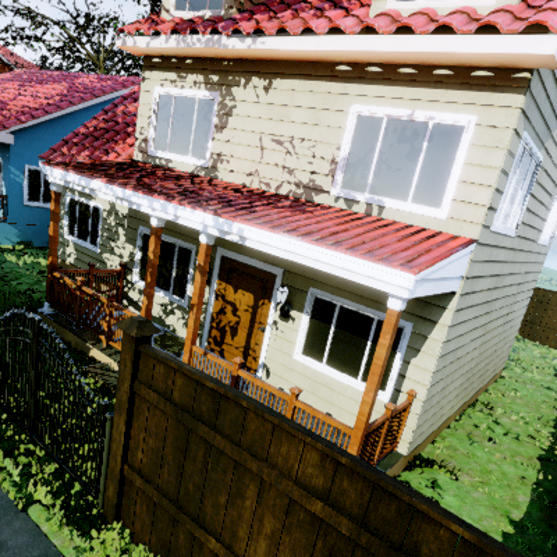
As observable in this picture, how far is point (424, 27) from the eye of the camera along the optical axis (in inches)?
247

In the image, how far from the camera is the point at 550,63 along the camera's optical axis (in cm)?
556

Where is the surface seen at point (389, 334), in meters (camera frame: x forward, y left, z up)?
(5.09, -1.29, -0.67)

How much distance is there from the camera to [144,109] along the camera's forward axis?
1058cm

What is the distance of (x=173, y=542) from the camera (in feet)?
14.2

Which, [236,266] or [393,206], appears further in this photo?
[236,266]

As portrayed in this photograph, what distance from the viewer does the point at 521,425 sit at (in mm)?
9888

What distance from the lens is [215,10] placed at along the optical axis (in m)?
9.20

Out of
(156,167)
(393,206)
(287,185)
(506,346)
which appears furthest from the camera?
(506,346)

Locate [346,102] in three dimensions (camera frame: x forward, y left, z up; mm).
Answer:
(7476, -1099, 2766)

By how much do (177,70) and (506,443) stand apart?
1034 centimetres

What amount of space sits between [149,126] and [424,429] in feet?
28.1

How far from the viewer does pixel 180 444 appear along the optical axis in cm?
420

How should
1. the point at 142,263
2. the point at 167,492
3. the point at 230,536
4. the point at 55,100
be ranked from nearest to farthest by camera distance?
the point at 230,536 < the point at 167,492 < the point at 142,263 < the point at 55,100

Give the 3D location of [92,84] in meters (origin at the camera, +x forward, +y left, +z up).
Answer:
(19.41, 7.47, 7.71)

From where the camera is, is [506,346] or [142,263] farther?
[506,346]

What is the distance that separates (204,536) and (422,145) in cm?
591

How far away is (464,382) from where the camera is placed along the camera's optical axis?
887cm

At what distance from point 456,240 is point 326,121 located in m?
3.04

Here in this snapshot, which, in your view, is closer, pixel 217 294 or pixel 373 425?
pixel 373 425

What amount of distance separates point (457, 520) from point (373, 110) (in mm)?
6115

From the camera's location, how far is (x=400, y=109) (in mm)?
6908

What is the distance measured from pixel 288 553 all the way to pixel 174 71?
944 centimetres
